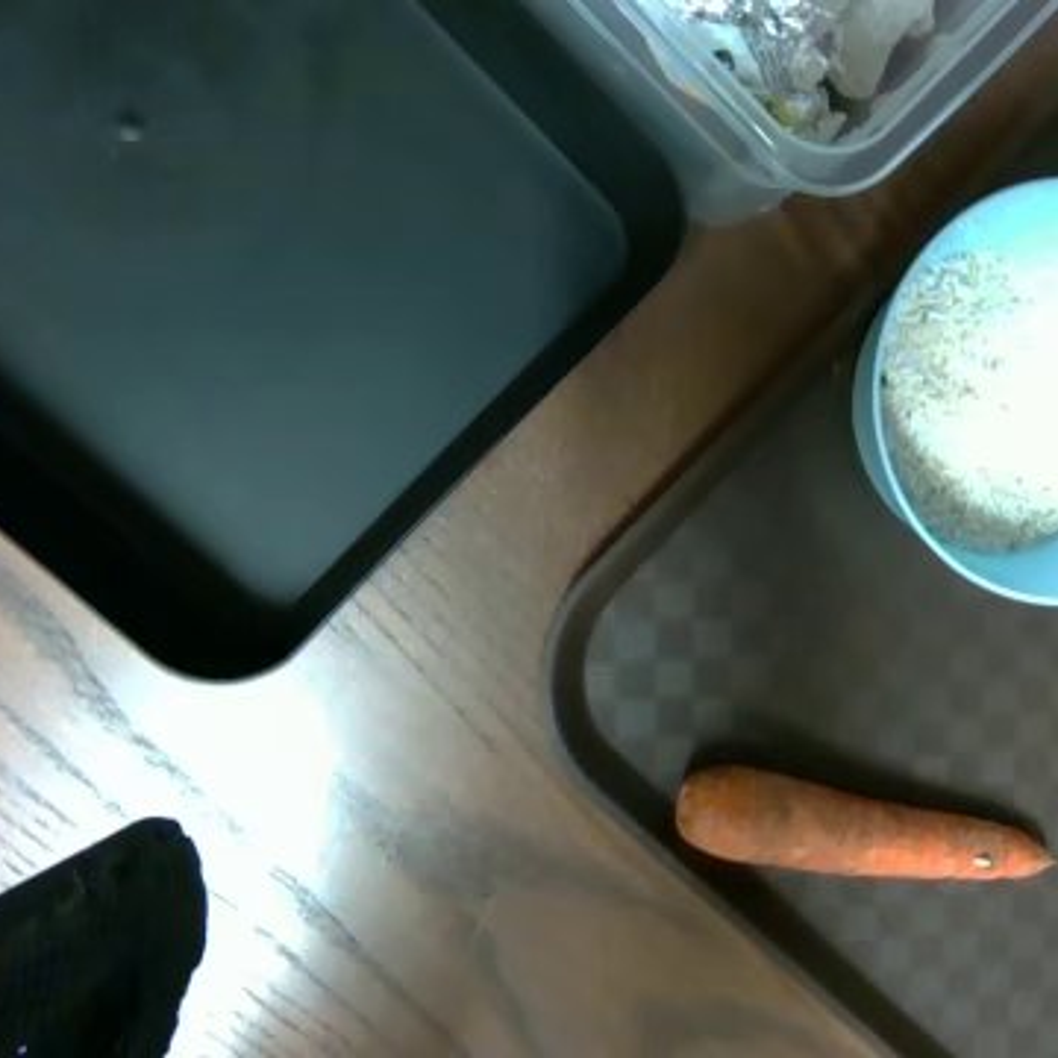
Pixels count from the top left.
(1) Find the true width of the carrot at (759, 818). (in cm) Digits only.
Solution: 2.2
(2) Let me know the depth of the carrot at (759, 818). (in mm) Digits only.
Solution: 280
